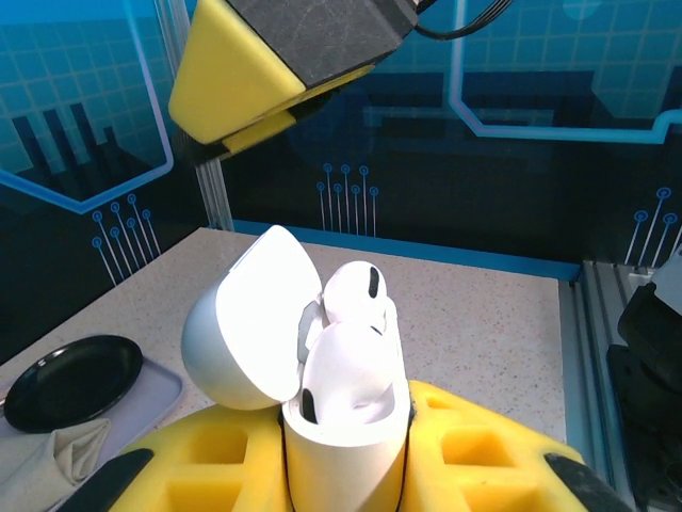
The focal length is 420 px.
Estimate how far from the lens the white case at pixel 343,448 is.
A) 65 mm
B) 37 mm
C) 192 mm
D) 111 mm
A

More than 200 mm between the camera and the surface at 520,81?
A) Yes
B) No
A

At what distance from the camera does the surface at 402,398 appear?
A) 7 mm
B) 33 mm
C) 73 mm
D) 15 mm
C

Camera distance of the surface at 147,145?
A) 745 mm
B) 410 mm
A

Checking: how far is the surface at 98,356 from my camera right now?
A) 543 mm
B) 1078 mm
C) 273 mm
A

